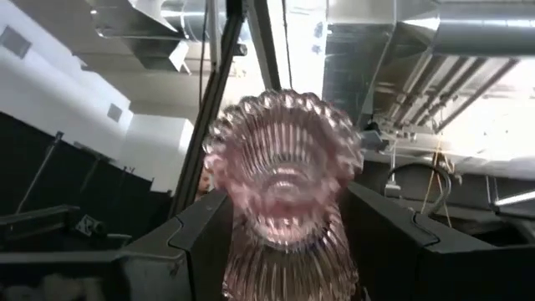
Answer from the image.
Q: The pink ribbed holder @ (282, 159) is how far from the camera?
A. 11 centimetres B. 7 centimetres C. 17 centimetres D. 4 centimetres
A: A
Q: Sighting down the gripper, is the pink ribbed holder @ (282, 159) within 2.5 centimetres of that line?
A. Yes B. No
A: A
